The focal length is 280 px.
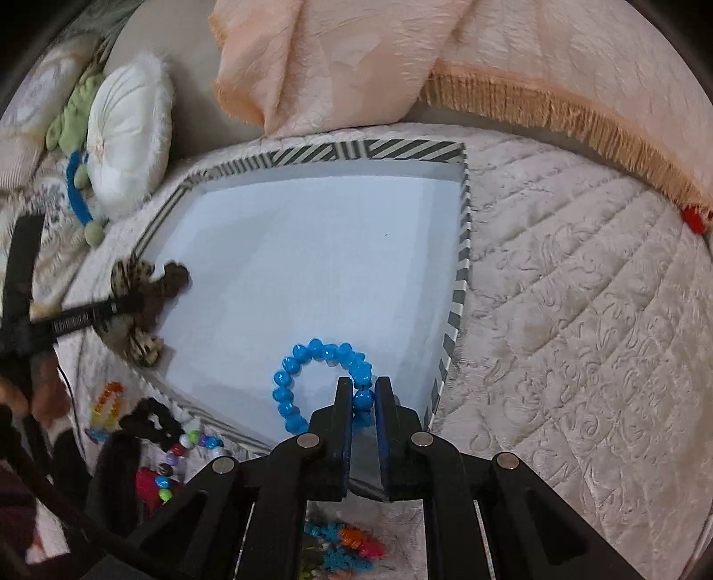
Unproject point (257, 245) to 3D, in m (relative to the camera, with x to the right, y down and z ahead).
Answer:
(-0.085, -0.059, 0.215)

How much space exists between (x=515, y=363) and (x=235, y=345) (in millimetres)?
176

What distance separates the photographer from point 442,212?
0.602 feet

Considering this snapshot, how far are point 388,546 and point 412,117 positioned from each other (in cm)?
38.4

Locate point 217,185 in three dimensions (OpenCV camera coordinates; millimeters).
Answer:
(-172, -160, 275)

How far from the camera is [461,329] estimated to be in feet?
0.479

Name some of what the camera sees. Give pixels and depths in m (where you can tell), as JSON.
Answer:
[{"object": "bracelet", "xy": [321, 379]}, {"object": "quilt", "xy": [579, 312], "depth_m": 0.129}]

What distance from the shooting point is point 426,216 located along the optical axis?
185mm

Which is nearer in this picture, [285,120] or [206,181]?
[206,181]

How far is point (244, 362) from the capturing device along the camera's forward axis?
16.8 cm

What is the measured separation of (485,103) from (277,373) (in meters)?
0.303

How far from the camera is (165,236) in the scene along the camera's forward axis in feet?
0.877

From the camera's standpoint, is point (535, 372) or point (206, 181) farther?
point (206, 181)

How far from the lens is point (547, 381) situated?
0.120 metres

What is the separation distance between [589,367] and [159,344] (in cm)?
29.2

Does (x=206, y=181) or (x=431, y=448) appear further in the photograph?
(x=206, y=181)

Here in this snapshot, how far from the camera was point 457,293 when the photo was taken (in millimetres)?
141

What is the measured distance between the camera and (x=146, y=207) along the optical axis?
37.9 centimetres
